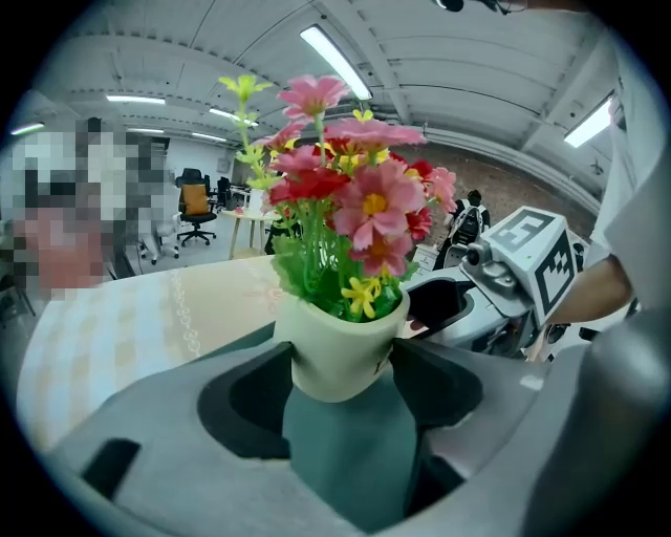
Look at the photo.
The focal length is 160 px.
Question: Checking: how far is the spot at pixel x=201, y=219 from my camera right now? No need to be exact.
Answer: I'd estimate 1875 millimetres.

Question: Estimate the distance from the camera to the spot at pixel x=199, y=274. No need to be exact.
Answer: Somewhere near 255 millimetres.

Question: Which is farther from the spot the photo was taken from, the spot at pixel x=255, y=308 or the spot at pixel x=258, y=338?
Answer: My answer is the spot at pixel x=255, y=308.

